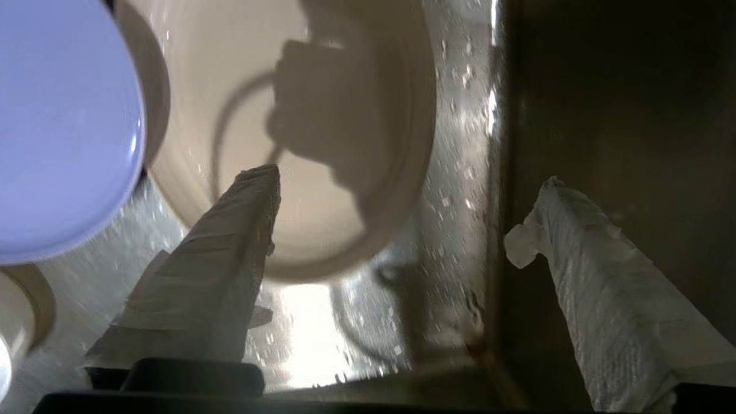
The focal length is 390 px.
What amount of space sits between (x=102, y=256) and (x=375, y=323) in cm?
20.4

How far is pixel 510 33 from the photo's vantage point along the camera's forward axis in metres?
0.236

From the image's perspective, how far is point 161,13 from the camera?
0.657ft

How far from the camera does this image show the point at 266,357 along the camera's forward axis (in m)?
0.317

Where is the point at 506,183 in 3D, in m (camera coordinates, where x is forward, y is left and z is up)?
(0.277, -0.099, 0.017)

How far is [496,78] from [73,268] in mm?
309

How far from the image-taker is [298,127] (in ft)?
0.802

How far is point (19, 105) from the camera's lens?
0.202 metres

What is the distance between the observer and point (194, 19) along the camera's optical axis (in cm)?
20.5

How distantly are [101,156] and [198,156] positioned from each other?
50mm

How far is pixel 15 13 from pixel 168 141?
0.278ft

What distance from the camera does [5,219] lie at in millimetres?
223

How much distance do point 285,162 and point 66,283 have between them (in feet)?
0.574

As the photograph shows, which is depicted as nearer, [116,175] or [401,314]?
[116,175]

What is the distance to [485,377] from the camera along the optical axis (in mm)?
334

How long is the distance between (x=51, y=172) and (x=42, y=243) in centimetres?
4.5

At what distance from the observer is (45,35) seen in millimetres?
190

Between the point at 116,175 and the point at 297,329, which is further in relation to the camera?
the point at 297,329

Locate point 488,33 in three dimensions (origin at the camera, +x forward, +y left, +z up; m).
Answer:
(0.240, -0.075, 0.108)

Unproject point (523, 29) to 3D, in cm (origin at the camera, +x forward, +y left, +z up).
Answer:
(22.5, -9.1, 10.4)
